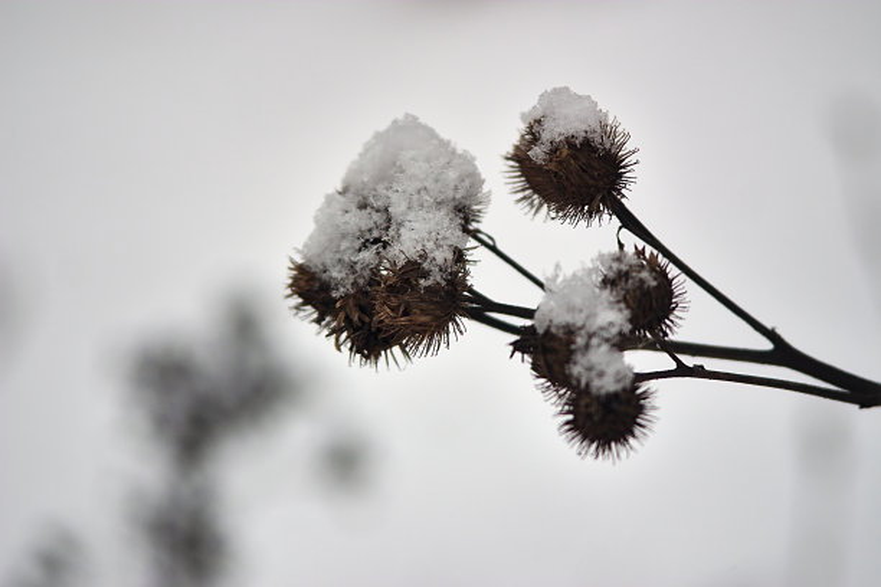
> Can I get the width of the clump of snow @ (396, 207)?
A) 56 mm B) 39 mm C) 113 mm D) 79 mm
B
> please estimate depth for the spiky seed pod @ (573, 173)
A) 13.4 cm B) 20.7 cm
A
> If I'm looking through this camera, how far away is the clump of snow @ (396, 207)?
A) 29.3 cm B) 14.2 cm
B
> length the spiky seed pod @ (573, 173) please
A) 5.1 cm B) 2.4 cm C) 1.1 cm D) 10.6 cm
B
